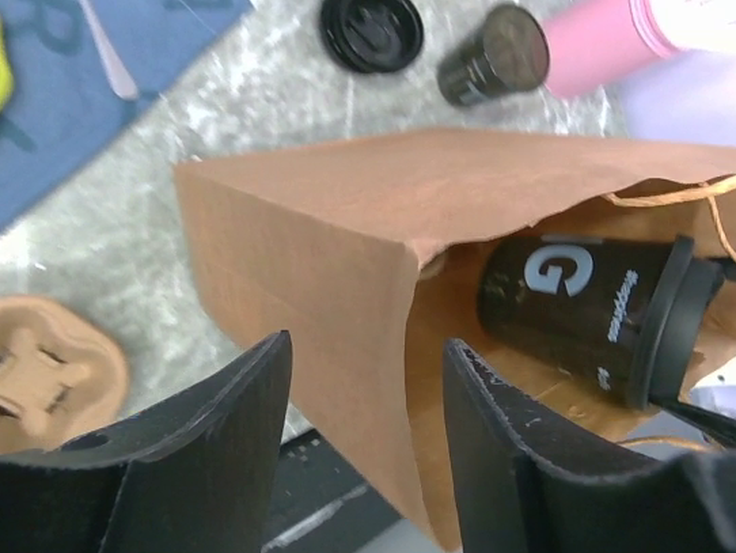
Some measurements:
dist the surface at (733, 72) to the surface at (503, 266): 0.562 m
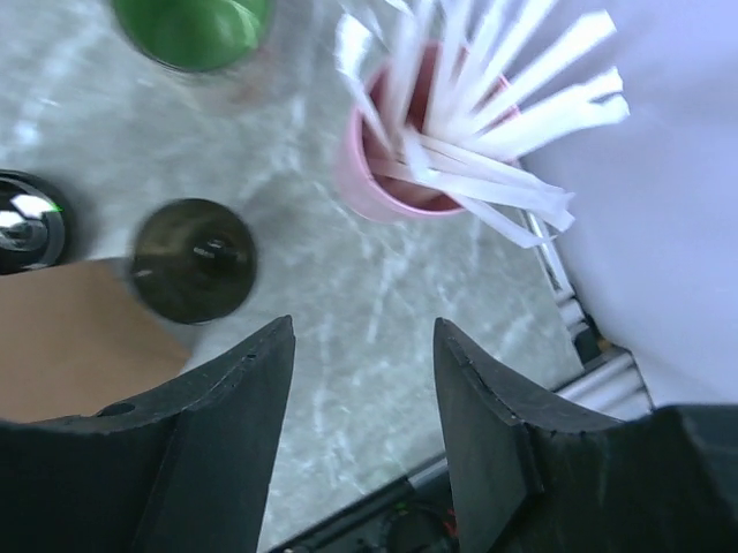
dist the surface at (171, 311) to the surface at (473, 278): 0.276 m
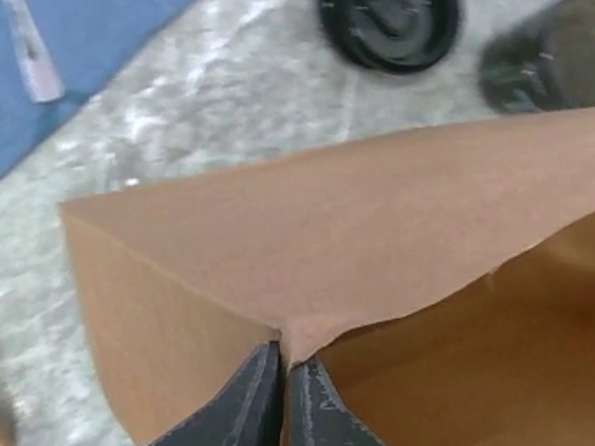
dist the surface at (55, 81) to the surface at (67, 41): 0.025 m
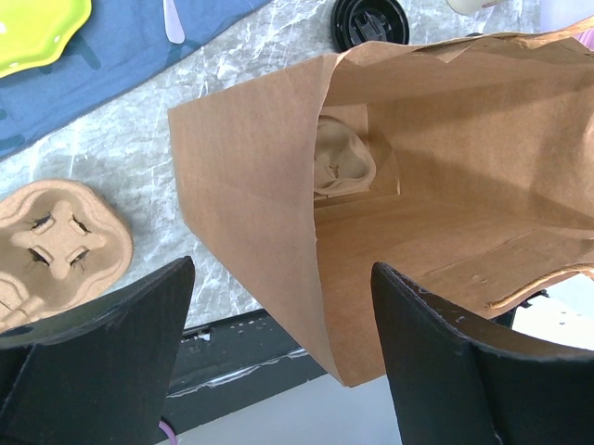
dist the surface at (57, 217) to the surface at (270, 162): 0.270 m
